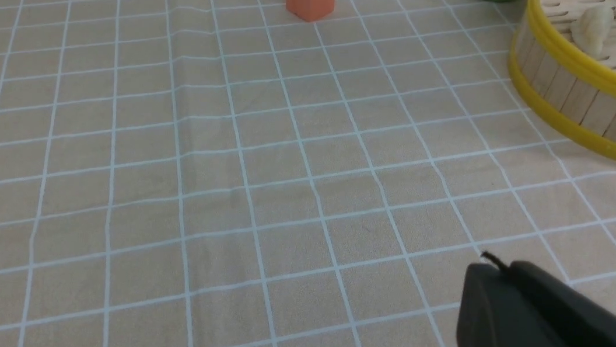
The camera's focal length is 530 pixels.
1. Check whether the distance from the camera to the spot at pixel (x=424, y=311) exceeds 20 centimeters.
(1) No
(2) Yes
(2) Yes
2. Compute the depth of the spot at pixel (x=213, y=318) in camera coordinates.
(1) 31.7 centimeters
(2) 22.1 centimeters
(1) 31.7 centimeters
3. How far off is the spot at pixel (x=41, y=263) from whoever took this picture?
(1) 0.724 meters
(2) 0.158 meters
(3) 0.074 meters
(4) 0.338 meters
(4) 0.338 meters
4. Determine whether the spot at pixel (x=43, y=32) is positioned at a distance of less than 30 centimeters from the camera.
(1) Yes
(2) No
(2) No
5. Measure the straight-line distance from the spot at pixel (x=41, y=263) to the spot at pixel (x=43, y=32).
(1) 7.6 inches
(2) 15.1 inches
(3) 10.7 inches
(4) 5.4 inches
(3) 10.7 inches
